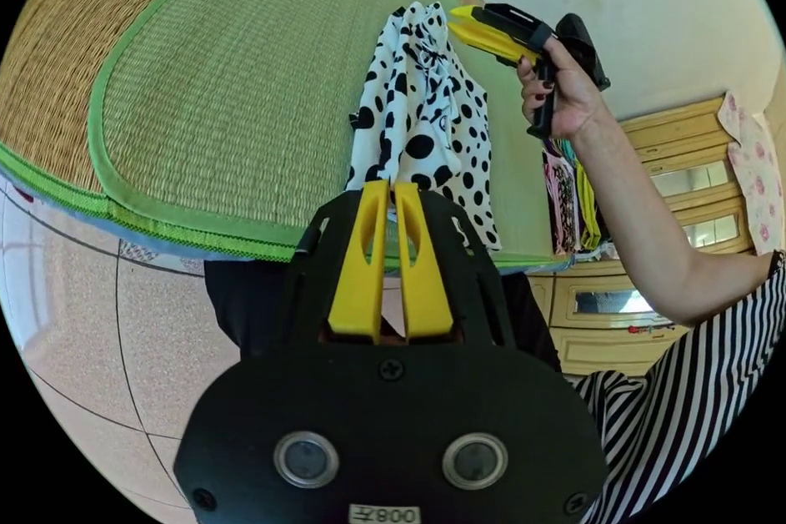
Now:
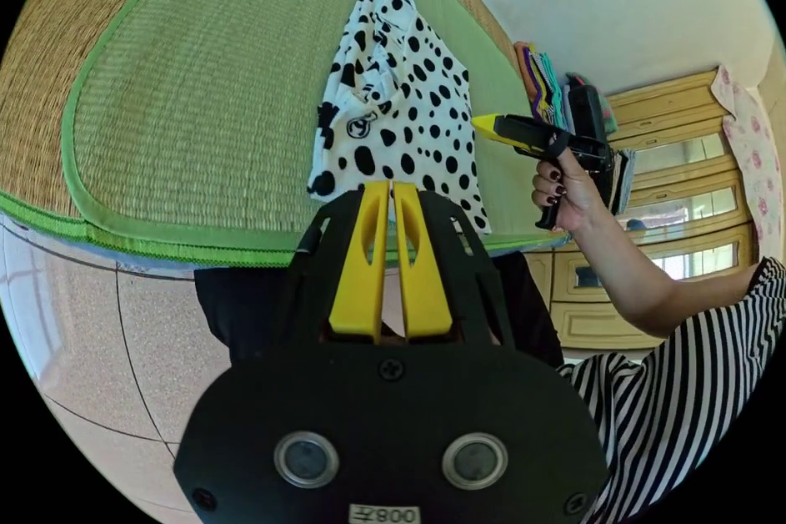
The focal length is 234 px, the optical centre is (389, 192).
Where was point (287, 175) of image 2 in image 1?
[317, 176]
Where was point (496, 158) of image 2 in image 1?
[507, 177]
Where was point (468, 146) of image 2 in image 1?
[484, 164]
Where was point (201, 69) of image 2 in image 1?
[239, 64]
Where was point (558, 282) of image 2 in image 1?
[558, 308]
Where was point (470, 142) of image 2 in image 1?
[486, 161]
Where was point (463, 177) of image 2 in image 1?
[478, 193]
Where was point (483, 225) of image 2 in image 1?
[493, 241]
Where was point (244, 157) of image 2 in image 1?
[278, 154]
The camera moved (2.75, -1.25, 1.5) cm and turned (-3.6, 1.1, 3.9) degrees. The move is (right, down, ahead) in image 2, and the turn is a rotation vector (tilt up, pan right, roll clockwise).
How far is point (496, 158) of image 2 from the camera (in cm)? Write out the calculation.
Match in image 1: (507, 177)
Lens distortion: too large to triangulate
Depth by eye ≈ 74.6 cm
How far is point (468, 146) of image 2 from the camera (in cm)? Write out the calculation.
Match in image 1: (484, 164)
Lens distortion: small
With the camera's turn undone = (484, 164) rotated by (3.6, -1.1, -3.9) degrees = (477, 143)
Shift in x = 477 − 468 = 9 px, too small to triangulate
Depth by eye ≈ 55.0 cm
